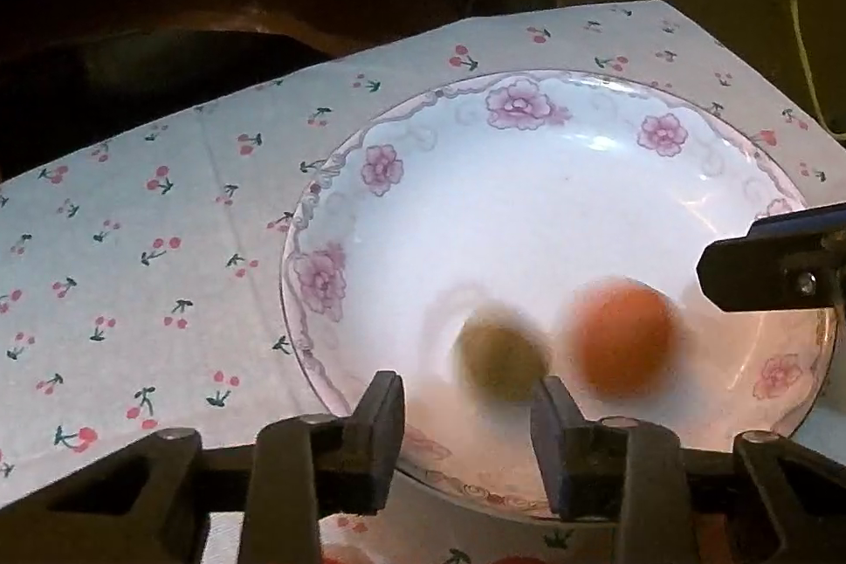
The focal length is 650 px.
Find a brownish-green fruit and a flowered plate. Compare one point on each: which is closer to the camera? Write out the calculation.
Brownish-green fruit: at (500, 354), depth ≈ 19.9 cm
Flowered plate: at (673, 135), depth ≈ 24.7 cm
Comparison: 19.9 < 24.7
Closer: brownish-green fruit
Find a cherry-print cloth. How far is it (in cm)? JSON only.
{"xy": [71, 262], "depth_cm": 23.9}
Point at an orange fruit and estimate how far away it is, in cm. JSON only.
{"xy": [622, 338], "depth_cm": 19.3}
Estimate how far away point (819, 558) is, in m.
0.06
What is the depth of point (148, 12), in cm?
30.5
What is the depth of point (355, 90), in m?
0.30
